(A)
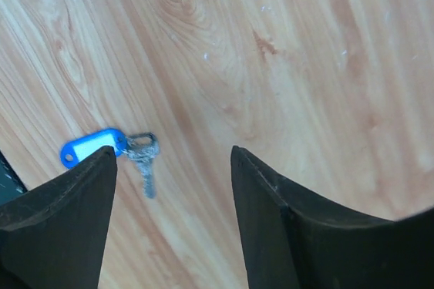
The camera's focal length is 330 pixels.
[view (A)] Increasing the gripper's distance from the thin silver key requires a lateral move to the right.
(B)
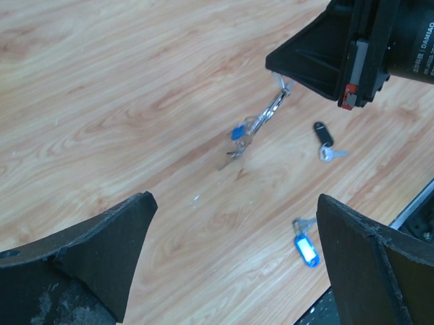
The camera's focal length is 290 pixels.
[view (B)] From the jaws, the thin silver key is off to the right as seen in the photo.
